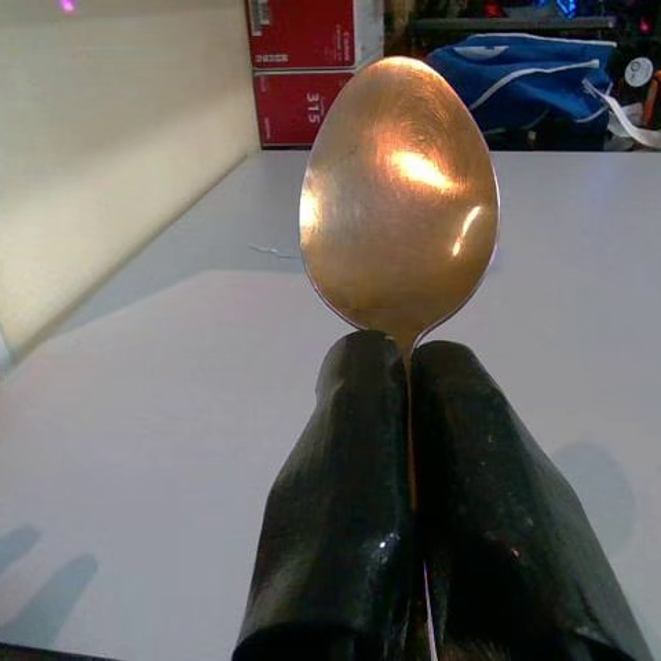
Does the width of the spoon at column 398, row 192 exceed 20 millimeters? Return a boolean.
true

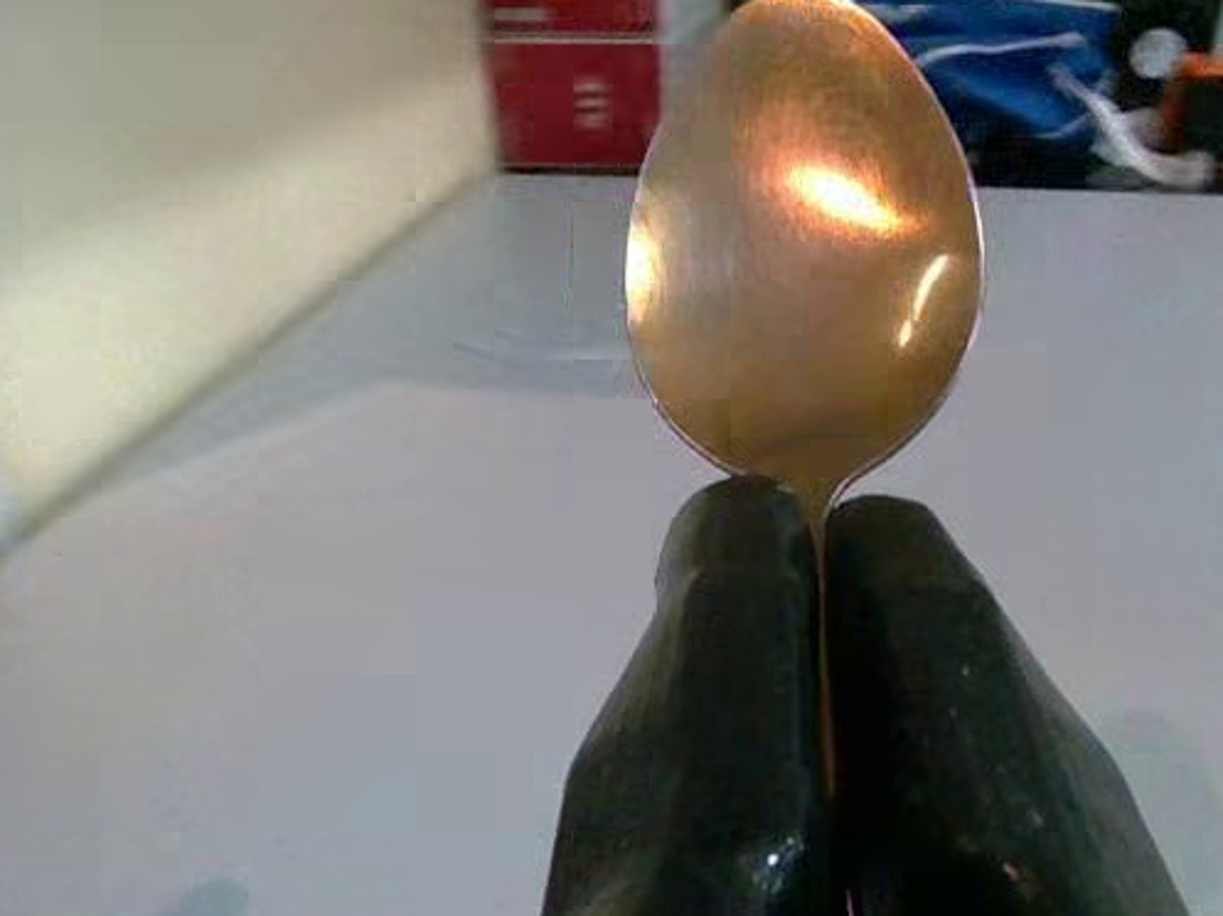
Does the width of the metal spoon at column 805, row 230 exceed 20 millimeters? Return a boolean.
true

